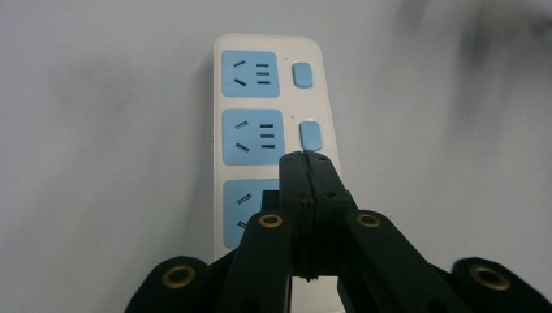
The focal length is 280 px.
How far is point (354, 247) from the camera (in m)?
0.067
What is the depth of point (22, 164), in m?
0.163
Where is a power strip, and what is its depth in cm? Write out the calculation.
Pixel: (272, 112)
Opposite edges: (214, 146), (335, 146)
Span in the image = 335 − 214 = 121 px
Physical span ≈ 6.8 cm
Depth = focal length × physical span ÷ span in the image = 280 × 6.8 ÷ 121 = 15.7 cm
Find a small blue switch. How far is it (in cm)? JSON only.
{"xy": [309, 127], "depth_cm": 16.2}
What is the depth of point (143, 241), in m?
0.157
